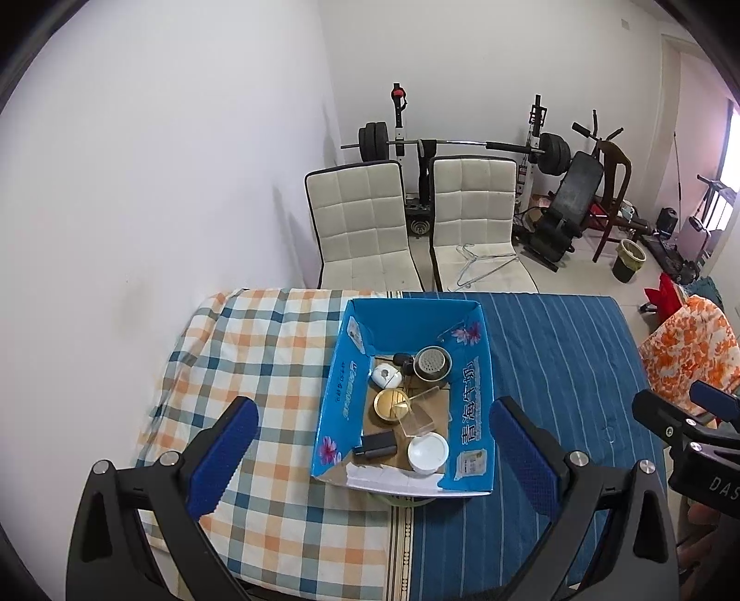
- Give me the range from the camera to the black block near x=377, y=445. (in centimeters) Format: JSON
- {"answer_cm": 40.8}
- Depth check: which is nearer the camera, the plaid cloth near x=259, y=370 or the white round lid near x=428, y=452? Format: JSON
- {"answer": "white round lid"}
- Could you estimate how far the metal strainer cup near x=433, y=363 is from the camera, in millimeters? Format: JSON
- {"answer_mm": 487}
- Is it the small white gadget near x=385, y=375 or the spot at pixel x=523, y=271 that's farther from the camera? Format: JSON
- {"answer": "spot at pixel x=523, y=271"}
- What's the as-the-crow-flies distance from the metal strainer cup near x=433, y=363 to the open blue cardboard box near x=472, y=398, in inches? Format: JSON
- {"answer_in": 3.7}
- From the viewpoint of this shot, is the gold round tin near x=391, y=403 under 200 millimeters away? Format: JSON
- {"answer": false}
